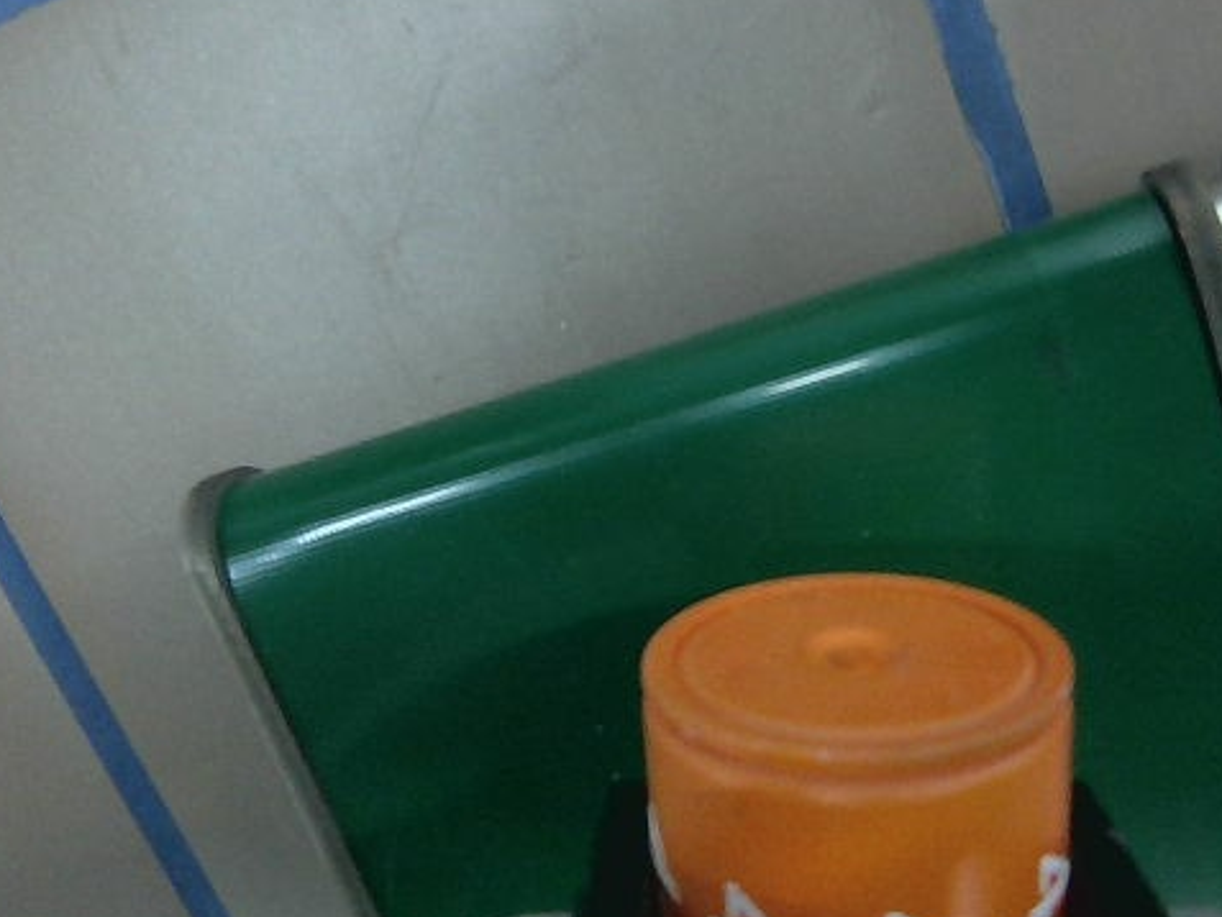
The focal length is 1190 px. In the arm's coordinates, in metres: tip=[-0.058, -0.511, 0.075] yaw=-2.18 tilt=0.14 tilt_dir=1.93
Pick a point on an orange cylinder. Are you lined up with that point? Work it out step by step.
Orange cylinder: at (856, 736)
Going straight down, the gripper lands at: (849, 600)
Gap right in the picture ≈ 0.003 m
Gap up in the picture ≈ 0.035 m, ignoring height (the point only appears below the landing spot because of the viewpoint)
Picture right, in the arm's axes = (cos(yaw), sin(yaw)) = (cos(-2.18), sin(-2.18)) = (-0.572, -0.820)
Picture up, in the arm's axes = (-sin(yaw), cos(yaw)) = (0.820, -0.572)
Move = gap right × picture right + gap up × picture up = 0.003 × (-0.572, -0.820) + 0.035 × (0.820, -0.572) = (0.027, -0.022) m
New position = tip + move = (-0.058, -0.511) + (0.027, -0.022) = (-0.031, -0.533) m
Distance to move = √(0.027² + (-0.022)²) = 0.035 m
Lined up (within 0.02 m)? 0.035 ≥ 0.02, so no
